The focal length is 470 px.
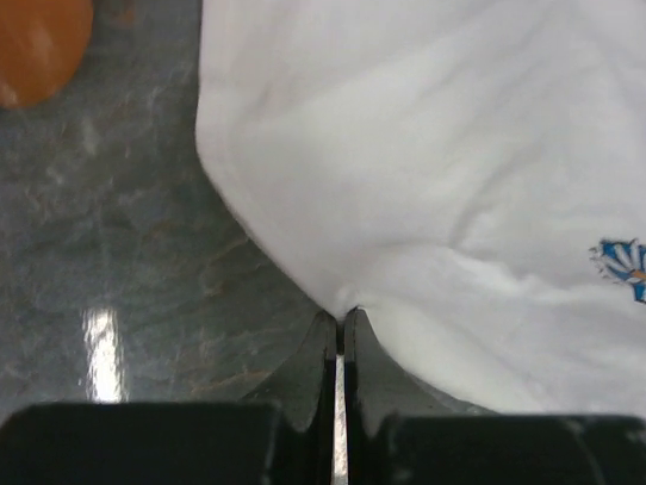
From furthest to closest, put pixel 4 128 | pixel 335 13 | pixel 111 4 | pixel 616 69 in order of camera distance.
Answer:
pixel 616 69 → pixel 335 13 → pixel 111 4 → pixel 4 128

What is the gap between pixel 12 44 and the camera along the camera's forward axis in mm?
229

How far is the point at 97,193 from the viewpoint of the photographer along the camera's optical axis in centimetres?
31.5

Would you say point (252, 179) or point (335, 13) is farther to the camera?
point (335, 13)

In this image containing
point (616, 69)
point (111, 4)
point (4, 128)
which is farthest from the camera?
point (616, 69)

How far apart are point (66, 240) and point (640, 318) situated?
0.478m

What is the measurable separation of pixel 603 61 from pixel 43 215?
1.670 ft

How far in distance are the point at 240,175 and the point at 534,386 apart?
0.290 m

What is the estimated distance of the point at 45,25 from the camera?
0.235m

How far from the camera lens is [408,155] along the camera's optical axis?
1.229 ft

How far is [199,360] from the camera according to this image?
0.321 m

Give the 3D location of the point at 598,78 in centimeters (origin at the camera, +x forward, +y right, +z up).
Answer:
(45.1, 27.3, 16.3)

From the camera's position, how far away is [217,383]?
323mm

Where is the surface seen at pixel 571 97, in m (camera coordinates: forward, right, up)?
(0.440, 0.239, 0.140)

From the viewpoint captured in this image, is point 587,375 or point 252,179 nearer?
point 252,179

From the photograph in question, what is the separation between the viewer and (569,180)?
1.395 ft

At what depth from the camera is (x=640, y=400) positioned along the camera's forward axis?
1.287ft

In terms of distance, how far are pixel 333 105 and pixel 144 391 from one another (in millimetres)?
245

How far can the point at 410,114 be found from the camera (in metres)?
0.380

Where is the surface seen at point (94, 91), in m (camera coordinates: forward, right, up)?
(0.322, -0.152, 0.101)

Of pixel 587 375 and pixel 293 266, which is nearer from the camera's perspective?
pixel 293 266

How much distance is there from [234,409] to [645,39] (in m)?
0.604

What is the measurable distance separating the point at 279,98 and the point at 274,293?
14.6 cm
